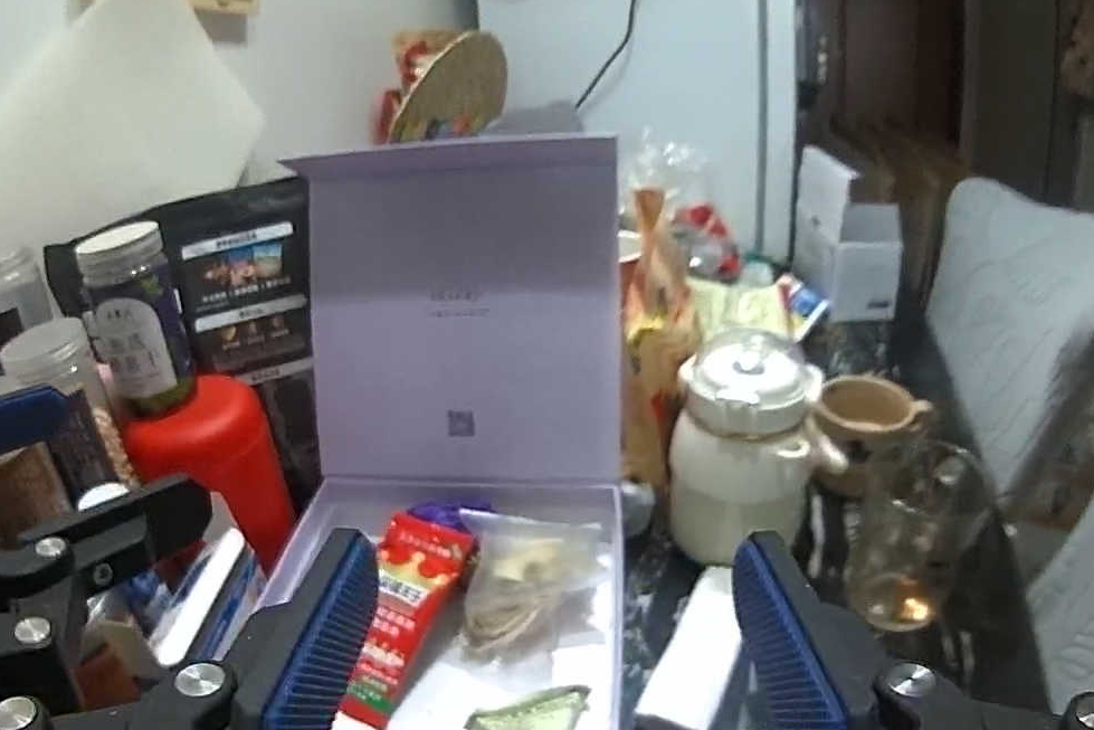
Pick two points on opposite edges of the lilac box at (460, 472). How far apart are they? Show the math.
Physical size ≈ 22.0 cm
Edge pixels: (323, 470), (618, 475)
Size in the image = √((618 − 323)² + (475 − 470)²) = 295 px
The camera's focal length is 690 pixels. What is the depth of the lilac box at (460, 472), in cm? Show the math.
Depth = focal length × physical size / size in the image = 690 × 22.0 / 295 = 51.5 cm
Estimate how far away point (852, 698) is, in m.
0.07
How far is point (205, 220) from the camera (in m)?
0.45
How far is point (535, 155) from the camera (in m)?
0.44
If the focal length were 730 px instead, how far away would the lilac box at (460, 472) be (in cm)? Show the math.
Depth = focal length × physical size / size in the image = 730 × 22.0 / 295 = 54.4 cm
